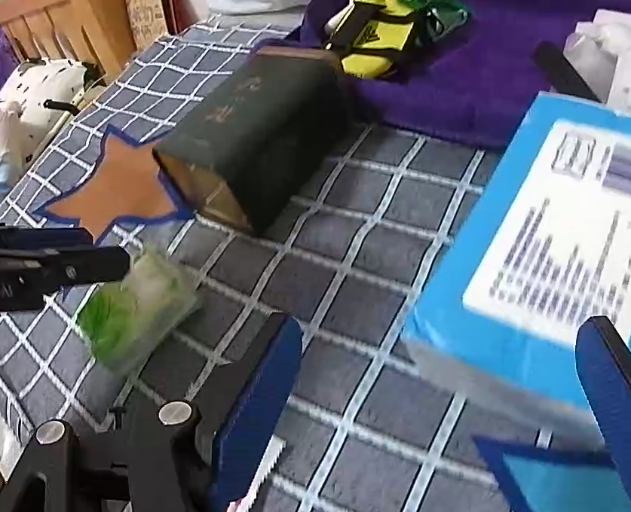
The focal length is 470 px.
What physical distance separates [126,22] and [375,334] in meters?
0.983

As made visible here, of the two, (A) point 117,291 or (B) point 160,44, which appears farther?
(B) point 160,44

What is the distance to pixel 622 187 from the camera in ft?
0.548

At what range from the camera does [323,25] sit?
0.397 metres

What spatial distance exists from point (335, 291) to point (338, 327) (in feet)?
0.075

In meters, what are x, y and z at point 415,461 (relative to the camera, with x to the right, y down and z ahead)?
(0.039, 0.092, 0.189)

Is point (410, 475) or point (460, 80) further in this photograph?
point (460, 80)

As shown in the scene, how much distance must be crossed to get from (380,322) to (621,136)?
6.06 inches

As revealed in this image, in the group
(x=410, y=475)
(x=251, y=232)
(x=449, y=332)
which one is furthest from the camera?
(x=251, y=232)

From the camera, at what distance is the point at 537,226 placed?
17.2cm

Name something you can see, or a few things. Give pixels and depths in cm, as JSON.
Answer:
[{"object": "blue box", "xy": [558, 237], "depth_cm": 16.6}]

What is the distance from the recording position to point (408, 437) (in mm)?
196

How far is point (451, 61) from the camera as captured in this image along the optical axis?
343 mm

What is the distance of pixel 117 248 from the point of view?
235 mm

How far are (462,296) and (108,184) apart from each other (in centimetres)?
33.9

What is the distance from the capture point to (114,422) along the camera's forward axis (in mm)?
249

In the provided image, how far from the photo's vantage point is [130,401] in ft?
0.833

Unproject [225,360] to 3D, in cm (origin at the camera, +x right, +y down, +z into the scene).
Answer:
(-5.2, 5.8, 25.2)
